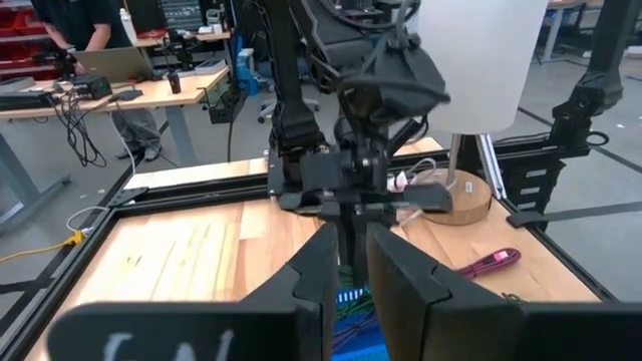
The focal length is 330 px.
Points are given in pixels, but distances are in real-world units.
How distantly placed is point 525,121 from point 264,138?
232.0 centimetres

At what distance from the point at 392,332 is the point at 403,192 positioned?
0.239m

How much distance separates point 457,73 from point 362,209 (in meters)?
0.245

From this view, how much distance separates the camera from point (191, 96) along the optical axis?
5.270 feet

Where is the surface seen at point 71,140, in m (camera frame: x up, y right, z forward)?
(0.227, -1.339, 1.707)

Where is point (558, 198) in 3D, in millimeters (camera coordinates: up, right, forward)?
(-90, 1462, 2002)

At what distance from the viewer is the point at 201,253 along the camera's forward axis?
1.768 ft

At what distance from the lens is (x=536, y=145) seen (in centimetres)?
73.6

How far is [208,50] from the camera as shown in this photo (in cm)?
364.1

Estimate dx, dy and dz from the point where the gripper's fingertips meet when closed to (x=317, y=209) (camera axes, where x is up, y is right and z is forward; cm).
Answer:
(-1.1, -1.7, 27.1)

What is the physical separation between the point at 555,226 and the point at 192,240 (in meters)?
1.955

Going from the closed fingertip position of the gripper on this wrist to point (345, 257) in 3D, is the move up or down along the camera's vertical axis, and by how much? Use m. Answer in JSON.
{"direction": "down", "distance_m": 0.058}

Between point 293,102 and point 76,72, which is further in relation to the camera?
point 76,72

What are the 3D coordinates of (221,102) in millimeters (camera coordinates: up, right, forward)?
(473, -599, 1896)

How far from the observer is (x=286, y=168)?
2.140 feet

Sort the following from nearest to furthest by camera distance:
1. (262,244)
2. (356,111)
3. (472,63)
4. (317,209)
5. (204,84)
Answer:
(356,111)
(317,209)
(472,63)
(262,244)
(204,84)

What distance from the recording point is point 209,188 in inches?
27.11

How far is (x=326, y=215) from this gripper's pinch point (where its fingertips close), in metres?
0.234

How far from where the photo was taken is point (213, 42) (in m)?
3.658

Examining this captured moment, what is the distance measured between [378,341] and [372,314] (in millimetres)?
34

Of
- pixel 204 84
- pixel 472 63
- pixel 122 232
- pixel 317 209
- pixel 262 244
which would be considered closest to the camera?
pixel 317 209

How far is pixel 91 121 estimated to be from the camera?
3152 millimetres

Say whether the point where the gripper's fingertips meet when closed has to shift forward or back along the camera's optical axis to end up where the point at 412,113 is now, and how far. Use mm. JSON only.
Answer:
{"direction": "forward", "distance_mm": 184}

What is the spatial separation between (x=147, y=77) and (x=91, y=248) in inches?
67.73

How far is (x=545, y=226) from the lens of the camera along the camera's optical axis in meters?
0.539

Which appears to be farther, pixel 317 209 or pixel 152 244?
pixel 152 244
